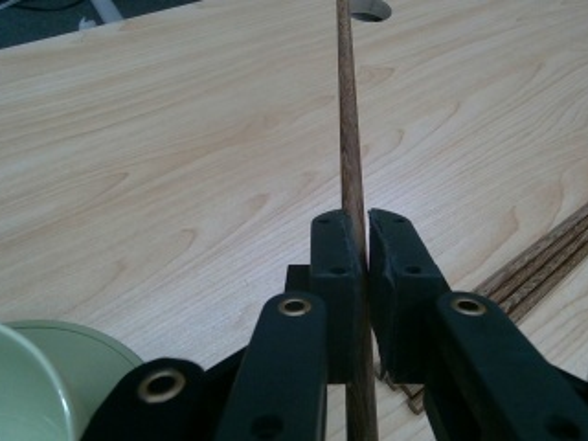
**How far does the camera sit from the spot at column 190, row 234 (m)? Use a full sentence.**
The spot at column 190, row 234 has a depth from the camera of 0.239 metres.

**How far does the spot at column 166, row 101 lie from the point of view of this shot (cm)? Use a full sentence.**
The spot at column 166, row 101 appears at a camera distance of 30.4 centimetres.

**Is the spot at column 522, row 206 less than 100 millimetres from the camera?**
no

